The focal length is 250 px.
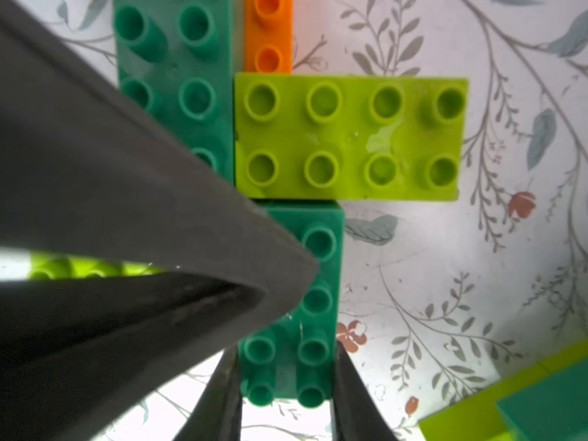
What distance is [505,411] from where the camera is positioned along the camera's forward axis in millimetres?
102

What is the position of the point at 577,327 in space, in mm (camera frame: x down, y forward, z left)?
(47, 121, -133)

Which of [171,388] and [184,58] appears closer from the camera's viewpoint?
[184,58]

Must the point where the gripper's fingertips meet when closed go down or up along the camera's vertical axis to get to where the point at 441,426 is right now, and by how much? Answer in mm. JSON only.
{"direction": "down", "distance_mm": 44}

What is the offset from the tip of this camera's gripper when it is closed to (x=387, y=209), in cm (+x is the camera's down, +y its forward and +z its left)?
(-5.3, 1.5, -4.4)

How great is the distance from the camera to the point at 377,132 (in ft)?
0.226

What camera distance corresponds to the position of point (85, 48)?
98 mm

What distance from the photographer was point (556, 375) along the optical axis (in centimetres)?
10.2

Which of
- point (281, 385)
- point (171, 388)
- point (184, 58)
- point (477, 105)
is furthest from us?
point (171, 388)

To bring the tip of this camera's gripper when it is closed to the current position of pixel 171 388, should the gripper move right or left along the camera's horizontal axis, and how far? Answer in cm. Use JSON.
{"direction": "left", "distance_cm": 6.0}

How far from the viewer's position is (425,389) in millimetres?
127

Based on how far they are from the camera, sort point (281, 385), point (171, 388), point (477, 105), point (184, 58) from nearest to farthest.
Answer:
point (184, 58) < point (281, 385) < point (477, 105) < point (171, 388)

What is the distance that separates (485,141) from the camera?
107mm

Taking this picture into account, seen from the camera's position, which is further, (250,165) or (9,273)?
(9,273)

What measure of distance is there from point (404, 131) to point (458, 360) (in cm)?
11.4

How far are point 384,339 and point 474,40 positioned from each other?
126mm

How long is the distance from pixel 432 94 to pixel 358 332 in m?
0.098

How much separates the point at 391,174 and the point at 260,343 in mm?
63

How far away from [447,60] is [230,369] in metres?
0.136

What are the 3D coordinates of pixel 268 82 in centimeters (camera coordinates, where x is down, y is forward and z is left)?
(-3.4, 6.5, 0.7)

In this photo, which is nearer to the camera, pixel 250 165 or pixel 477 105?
pixel 250 165

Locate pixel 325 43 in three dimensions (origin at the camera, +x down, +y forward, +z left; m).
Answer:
(-0.067, 0.099, -0.013)

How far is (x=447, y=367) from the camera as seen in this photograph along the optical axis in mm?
125

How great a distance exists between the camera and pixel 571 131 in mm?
107

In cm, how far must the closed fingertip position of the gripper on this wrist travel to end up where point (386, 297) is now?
5.3

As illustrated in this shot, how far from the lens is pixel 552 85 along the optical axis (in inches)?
4.08

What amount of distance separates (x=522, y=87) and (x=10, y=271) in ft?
0.795
